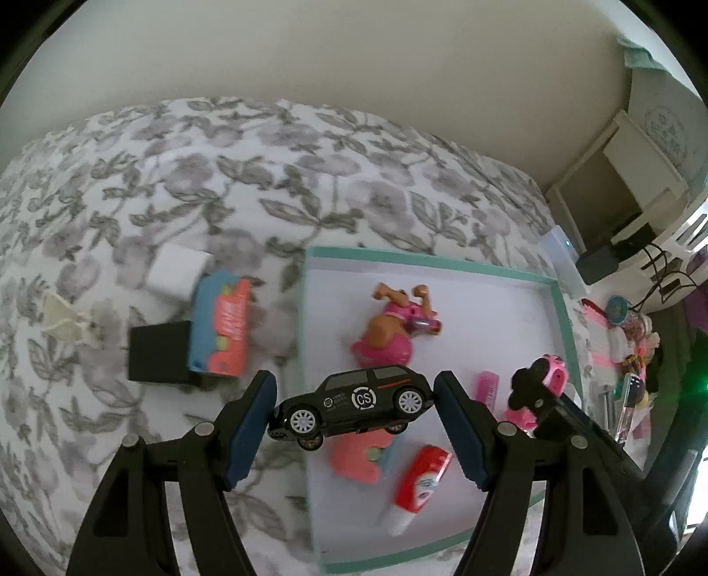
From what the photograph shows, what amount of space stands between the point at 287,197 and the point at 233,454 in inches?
9.21

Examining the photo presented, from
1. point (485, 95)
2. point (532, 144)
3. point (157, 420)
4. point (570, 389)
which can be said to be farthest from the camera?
point (532, 144)

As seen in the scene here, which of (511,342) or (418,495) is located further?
(511,342)

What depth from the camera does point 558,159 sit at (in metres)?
0.400

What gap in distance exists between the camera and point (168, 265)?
16.7cm

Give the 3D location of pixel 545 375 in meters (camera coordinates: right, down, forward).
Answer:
(0.130, 0.047, 0.145)

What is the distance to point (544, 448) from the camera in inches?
2.39

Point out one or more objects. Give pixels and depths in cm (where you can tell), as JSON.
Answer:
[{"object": "black block", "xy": [157, 352], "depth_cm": 14.2}, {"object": "grey flower-print cover", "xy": [221, 177], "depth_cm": 23.6}, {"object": "cream hair clip", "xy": [67, 321]}, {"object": "white cube", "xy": [177, 270], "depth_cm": 16.8}]

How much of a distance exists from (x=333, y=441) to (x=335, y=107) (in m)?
0.432

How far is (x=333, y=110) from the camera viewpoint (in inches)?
13.00

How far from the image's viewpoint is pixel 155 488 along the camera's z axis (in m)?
0.050

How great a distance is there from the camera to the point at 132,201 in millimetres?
202

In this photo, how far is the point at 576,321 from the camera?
0.986 feet

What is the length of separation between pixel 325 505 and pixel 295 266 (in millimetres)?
188

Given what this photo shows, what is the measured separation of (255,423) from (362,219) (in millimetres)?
217

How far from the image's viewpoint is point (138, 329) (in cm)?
14.5

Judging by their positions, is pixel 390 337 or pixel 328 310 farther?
pixel 328 310

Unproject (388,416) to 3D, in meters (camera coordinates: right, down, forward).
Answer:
(0.013, 0.041, 0.093)
